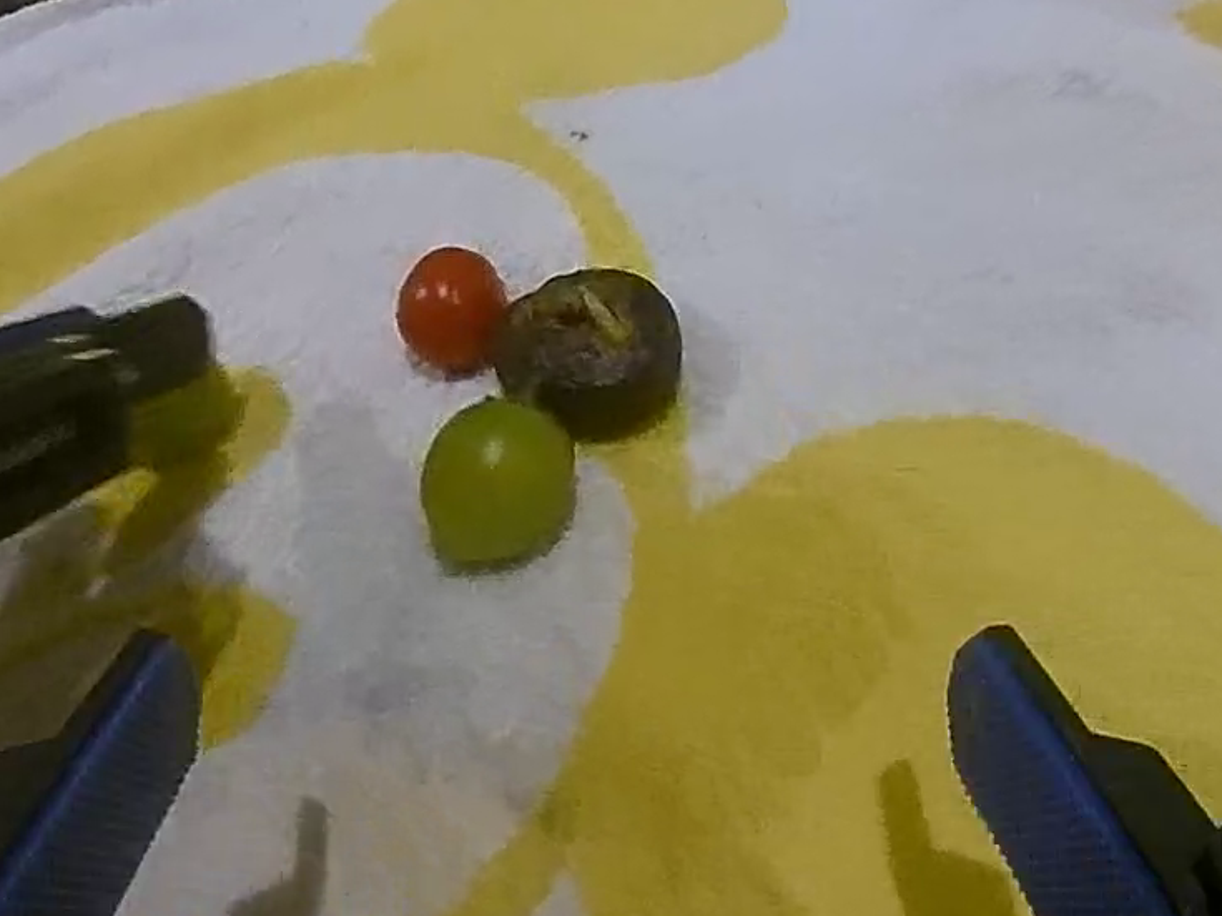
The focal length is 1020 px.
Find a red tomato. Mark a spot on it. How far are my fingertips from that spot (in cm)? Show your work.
Where the fingertips would meet: pixel (572, 647), depth: about 12.9 cm
Red tomato: pixel (451, 300), depth: about 22.3 cm
Forward = object depth - fingertip depth = 22.3 - 12.9 = 9.4 cm
Right of the fingertips: about -2.6 cm
Down from the fingertips: about -5.1 cm
Straight-line distance = sqrt(forward^2 + right^2 + down^2) = sqrt(9.4^2 + (-2.6)^2 + (-5.1)^2) = 11.0 cm
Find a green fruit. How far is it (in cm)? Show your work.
Pixel: (496, 479)
Edge pixels: (497, 399), (497, 564)
Size in the image = 564 - 399 = 165 px
Real size: about 3.1 cm
Depth = focal length * real size / size in the image = 1020 * 3.1 / 165 = 19.2 cm
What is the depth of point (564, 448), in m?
0.19
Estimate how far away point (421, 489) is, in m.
0.21
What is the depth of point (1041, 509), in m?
0.18
